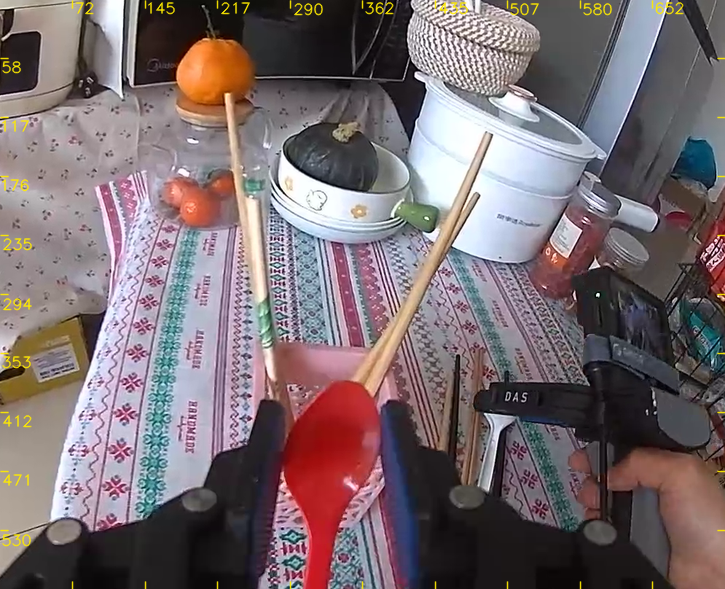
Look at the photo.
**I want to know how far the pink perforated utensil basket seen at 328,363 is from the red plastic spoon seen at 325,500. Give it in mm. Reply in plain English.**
A straight line from the pink perforated utensil basket seen at 328,363 to the red plastic spoon seen at 325,500 would be 141 millimetres long.

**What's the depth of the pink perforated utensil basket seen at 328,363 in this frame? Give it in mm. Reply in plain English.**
The camera's distance to the pink perforated utensil basket seen at 328,363 comes out to 248 millimetres.

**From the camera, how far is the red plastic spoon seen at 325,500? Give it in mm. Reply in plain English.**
From the lens, the red plastic spoon seen at 325,500 is about 108 millimetres away.

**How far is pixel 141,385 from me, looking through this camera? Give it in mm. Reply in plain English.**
From the lens, pixel 141,385 is about 294 millimetres away.

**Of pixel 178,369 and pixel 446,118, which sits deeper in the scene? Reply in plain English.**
Between pixel 178,369 and pixel 446,118, the greater distance from the camera belongs to pixel 446,118.

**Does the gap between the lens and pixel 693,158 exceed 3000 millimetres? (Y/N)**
N

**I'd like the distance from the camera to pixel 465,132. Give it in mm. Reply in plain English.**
The image puts pixel 465,132 at a depth of 449 millimetres.

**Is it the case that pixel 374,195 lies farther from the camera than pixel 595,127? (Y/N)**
N

